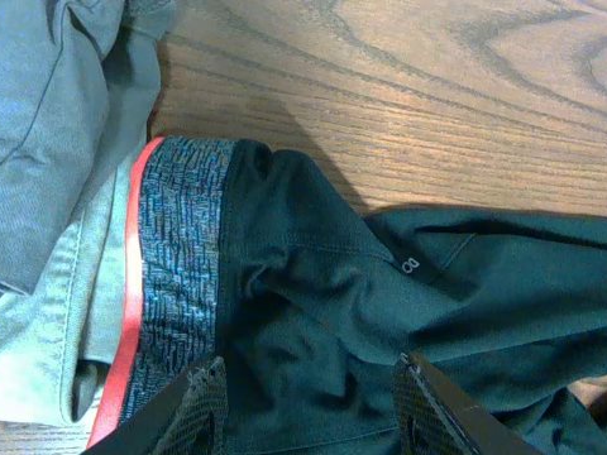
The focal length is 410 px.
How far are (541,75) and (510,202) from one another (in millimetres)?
101

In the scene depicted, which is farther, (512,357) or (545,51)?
(545,51)

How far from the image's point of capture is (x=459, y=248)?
0.27 meters

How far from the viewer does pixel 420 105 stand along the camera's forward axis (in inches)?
10.70

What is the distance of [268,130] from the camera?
248 mm

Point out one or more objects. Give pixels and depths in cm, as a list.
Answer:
- grey waistband [176, 254]: 19.0 cm

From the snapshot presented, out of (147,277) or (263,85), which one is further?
(263,85)

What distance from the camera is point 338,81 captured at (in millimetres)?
260

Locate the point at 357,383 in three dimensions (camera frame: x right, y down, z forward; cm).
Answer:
(3.1, 8.9, 23.3)

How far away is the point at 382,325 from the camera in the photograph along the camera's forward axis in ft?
0.75

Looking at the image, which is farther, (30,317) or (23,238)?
(30,317)

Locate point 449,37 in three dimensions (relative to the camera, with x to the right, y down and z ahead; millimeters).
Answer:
(101, -132, 281)

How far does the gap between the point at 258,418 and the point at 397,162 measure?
0.17 meters

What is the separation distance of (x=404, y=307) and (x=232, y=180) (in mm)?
117

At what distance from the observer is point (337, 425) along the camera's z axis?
0.736ft

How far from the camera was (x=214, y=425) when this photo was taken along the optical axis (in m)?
0.09

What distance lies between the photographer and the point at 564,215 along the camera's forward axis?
0.955 feet

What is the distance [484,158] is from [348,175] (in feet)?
0.33
